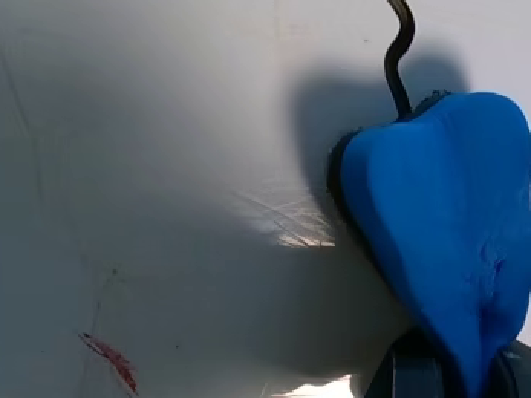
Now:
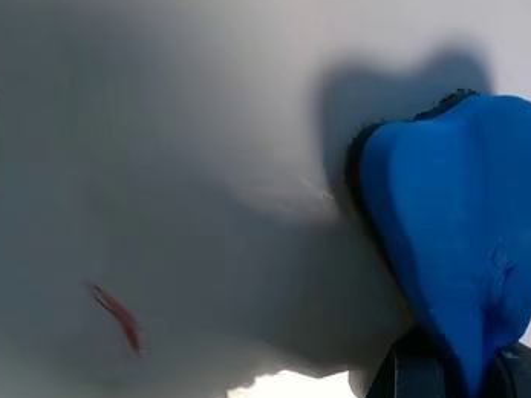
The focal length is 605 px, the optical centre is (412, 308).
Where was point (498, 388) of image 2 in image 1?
on the gripper
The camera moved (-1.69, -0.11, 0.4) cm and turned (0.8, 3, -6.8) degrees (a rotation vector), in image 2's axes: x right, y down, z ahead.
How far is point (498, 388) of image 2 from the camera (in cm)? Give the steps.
Same point in image 1: it moves with the camera, so can't triangulate
Depth by eye ≈ 10.5 cm
